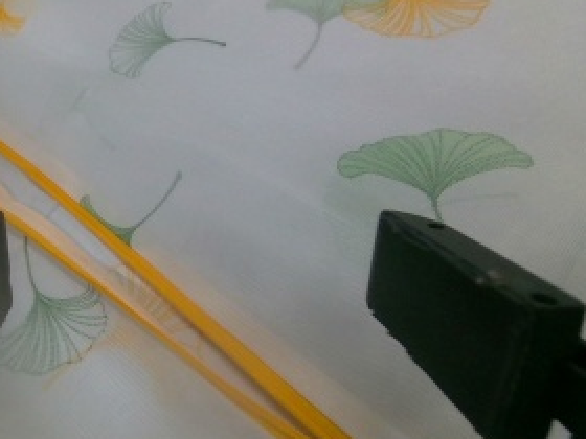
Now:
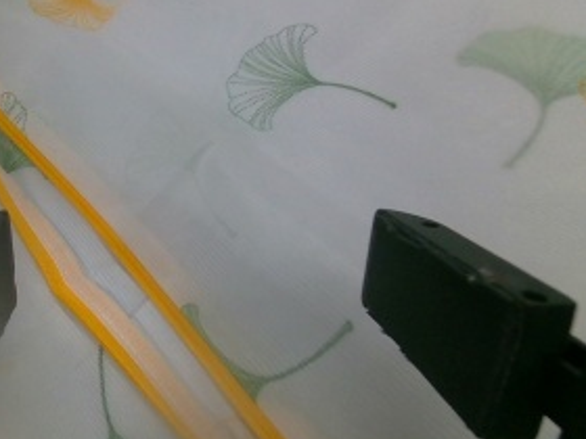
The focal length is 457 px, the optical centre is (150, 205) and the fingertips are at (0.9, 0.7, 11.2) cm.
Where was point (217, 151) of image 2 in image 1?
[103, 98]
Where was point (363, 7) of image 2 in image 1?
out of view
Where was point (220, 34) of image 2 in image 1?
[104, 20]
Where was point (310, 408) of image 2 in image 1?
[166, 239]
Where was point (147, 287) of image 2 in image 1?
[57, 195]
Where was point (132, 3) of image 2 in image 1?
[39, 11]
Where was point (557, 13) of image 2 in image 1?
out of view
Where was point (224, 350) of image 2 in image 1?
[108, 219]
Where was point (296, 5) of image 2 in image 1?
out of view
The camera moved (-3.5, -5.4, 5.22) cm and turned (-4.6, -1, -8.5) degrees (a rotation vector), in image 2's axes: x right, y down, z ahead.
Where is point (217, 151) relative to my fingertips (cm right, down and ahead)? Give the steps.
Match in image 1: (103, 98)
Lens distortion: small
Without the rotation = (103, 98) rotated by (4.6, 1, 8.5) degrees = (129, 53)
Shift in y = 53 - 151 = -98 px
Pixels from centre = 53 - 205 = -152 px
Depth = (focal length * move down - pixels from centre * move ahead) / shift = (457 * (-5.4) - (-152) * 5.22) / (-98) = (-2467.8 - (-793.44)) / (-98) = -1674.36 / (-98) = 17.1 cm
Right of the camera = (x - centre x) * depth / focal length = (217 - 150) * 17.1 / 457 = 2.5 cm
Down from the camera = (y - centre y) * depth / focal length = (151 - 205) * 17.1 / 457 = -2.0 cm
Offset = (right, down, depth) - fingertips = (2.5, -2.0, 17.1) - (0.9, 0.7, 11.2) = (1.6, -2.7, 5.9) cm
Would the fingertips close on that exact spot? no
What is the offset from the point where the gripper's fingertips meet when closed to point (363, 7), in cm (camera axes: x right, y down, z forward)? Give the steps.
Match in image 1: out of view, so can't triangulate
Depth ~ 18.6 cm
Right of the camera ~ 8.8 cm
Down from the camera ~ -8.2 cm
Offset = (right, down, depth) - fingertips = (8.8, -8.2, 18.6) - (0.9, 0.7, 11.2) = (7.9, -8.9, 7.4) cm
Would the fingertips close on that exact spot? no
